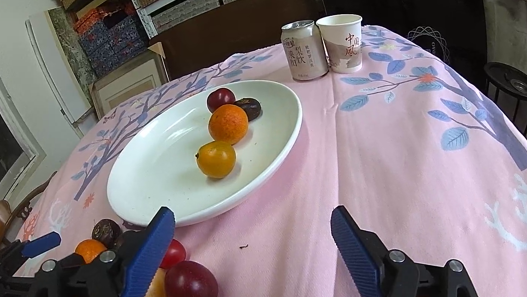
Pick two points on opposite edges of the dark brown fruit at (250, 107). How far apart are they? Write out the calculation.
Actual span ≈ 3.3 cm
Endpoints: (241, 98), (258, 116)
Apparent span = √((258 - 241)² + (116 - 98)²) = 25 px
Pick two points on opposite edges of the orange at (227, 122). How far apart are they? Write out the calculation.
Actual span ≈ 4.4 cm
Endpoints: (210, 118), (247, 128)
Apparent span = √((247 - 210)² + (128 - 118)²) = 38 px
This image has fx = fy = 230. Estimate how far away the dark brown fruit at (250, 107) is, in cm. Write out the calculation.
Depth = focal length · actual span / apparent span = 230 · 3.3 / 25 = 30.4 cm
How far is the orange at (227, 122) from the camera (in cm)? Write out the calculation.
Depth = focal length · actual span / apparent span = 230 · 4.4 / 38 = 26.6 cm
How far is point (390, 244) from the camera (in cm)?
12.6
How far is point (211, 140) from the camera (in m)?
0.297
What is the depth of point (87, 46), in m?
1.194
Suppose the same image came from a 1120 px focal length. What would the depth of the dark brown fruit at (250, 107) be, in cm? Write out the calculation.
Depth = focal length · actual span / apparent span = 1120 · 3.3 / 25 = 147.8 cm
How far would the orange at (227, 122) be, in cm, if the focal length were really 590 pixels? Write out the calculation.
Depth = focal length · actual span / apparent span = 590 · 4.4 / 38 = 68.3 cm
